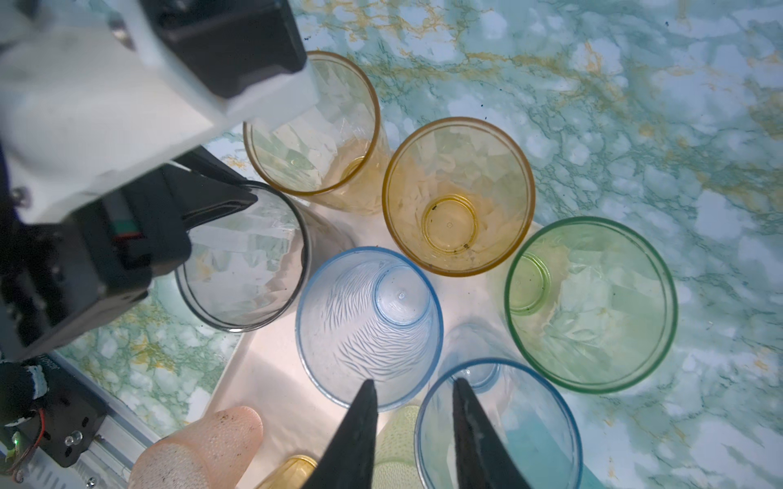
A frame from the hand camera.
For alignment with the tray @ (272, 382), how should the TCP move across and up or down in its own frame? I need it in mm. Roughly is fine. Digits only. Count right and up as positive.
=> -147, -174
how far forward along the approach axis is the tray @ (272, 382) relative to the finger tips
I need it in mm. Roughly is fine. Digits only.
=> 137
